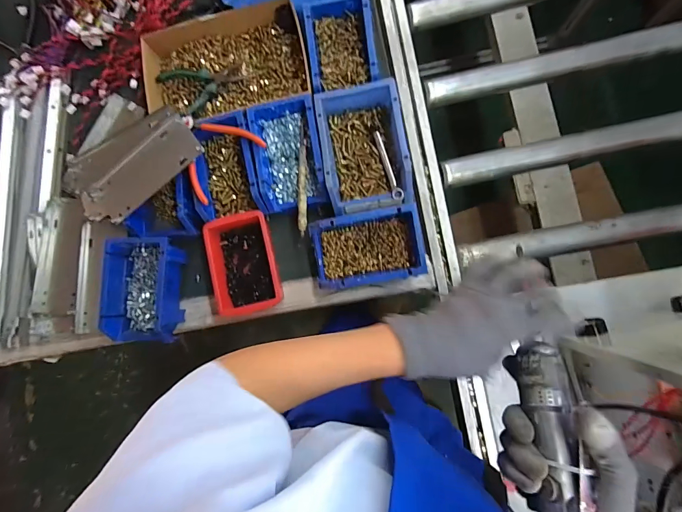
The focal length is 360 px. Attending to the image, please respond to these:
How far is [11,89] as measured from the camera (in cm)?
62.1

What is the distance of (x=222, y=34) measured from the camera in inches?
23.81

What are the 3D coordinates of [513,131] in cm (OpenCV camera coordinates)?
(39.6, -28.6, 82.8)

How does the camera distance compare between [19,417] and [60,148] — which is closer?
[60,148]

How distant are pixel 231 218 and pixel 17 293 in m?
0.378

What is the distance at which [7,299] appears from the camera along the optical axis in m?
0.591

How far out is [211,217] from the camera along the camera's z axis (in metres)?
0.565

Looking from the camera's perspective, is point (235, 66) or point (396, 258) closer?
point (396, 258)

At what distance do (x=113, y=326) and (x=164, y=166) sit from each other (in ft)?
0.851

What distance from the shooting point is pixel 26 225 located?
59.5 cm

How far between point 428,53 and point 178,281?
122.2 centimetres

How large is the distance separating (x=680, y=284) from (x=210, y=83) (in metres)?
0.811

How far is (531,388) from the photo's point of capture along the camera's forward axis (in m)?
0.337

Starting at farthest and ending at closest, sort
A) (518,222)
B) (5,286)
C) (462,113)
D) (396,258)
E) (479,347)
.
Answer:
1. (462,113)
2. (518,222)
3. (5,286)
4. (396,258)
5. (479,347)

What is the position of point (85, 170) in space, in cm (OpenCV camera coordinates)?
(-37.2, -12.5, 51.9)

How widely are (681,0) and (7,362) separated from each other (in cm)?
197.5

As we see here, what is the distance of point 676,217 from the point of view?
1.886 ft

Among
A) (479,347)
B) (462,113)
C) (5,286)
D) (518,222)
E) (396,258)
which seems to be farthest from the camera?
(462,113)

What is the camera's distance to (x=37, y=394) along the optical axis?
53.86 inches

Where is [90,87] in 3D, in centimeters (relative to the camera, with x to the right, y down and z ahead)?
(-44.8, -30.1, 63.5)

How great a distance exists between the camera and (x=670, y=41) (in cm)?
60.1

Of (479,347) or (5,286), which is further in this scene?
(5,286)

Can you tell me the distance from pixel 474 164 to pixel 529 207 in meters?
0.308
